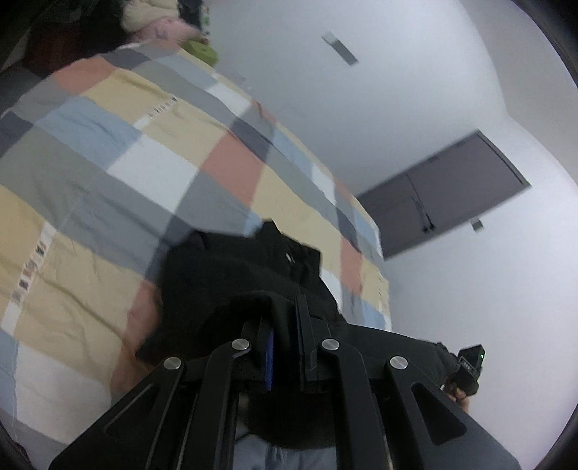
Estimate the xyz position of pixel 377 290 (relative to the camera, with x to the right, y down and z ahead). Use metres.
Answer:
(0.482, 0.244, 1.063)

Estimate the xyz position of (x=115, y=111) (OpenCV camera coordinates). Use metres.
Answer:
(-0.424, -0.330, 0.367)

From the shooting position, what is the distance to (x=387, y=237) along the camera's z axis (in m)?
1.898

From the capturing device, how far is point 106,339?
24.7cm

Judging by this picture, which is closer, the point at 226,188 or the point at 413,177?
the point at 226,188

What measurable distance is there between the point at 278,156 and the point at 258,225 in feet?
1.272

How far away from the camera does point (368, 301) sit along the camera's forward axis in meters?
0.946

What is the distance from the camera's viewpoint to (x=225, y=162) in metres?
0.617

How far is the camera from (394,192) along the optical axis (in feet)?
6.753

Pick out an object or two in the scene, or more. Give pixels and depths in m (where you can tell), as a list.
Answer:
- checked bedspread (119, 170): 0.356 m
- large black garment (235, 278)
- grey door (444, 203): 1.557 m

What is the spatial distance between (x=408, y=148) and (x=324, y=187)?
150.1 cm

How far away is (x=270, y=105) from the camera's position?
169.1 centimetres

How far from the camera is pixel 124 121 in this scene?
0.385m

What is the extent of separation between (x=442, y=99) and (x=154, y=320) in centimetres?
245.8

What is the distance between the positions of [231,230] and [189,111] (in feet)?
1.352

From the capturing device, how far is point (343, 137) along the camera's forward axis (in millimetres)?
1897

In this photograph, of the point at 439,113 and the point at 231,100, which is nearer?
the point at 231,100

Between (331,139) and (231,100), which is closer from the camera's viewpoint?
(231,100)
